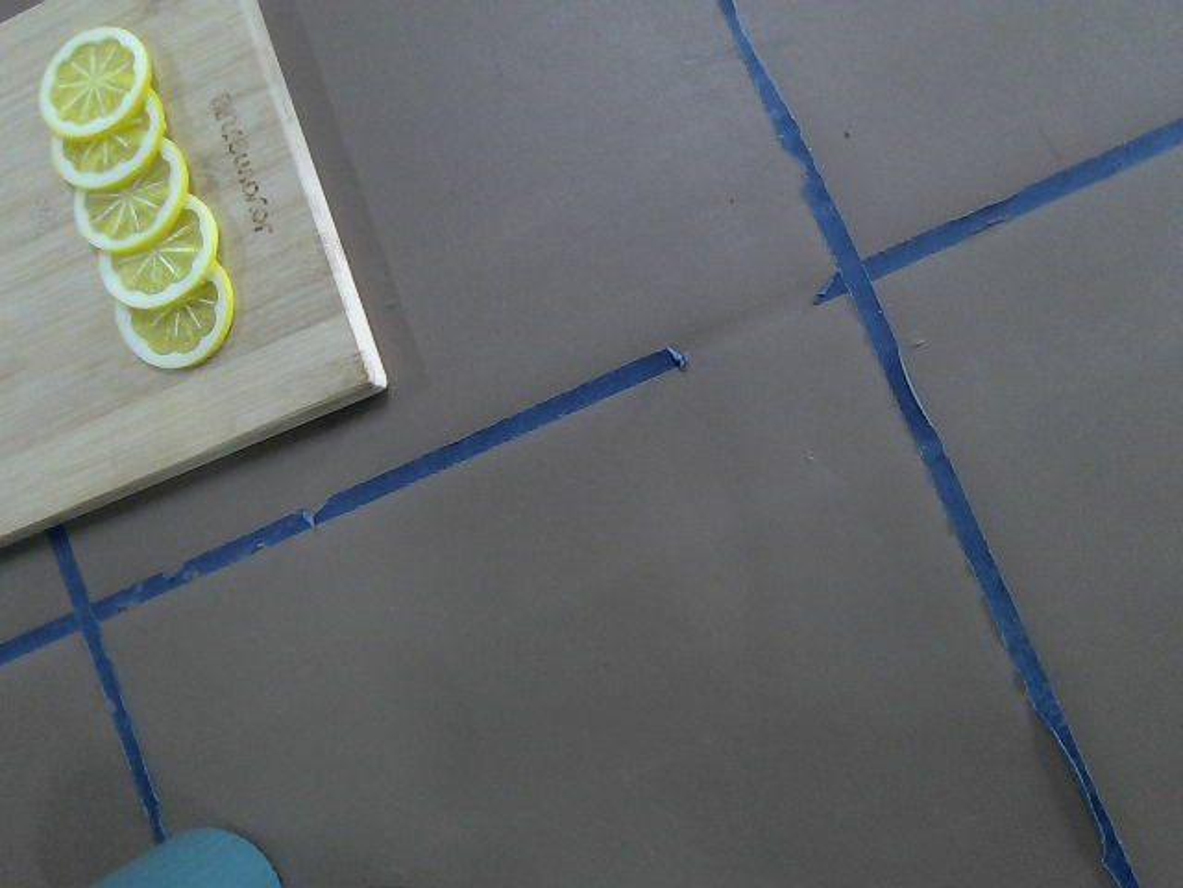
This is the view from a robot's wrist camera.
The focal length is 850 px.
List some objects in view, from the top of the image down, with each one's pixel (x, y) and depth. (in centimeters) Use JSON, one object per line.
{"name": "yellow lemon slice", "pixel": [98, 78], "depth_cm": 40.3}
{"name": "yellow lemon slice", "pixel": [108, 161], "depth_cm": 39.9}
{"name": "yellow lemon slice", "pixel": [132, 217], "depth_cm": 39.6}
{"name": "yellow lemon slice", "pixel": [158, 276], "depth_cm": 39.2}
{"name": "yellow lemon slice", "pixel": [187, 332], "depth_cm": 39.5}
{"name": "wooden cutting board", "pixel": [85, 424], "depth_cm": 40.5}

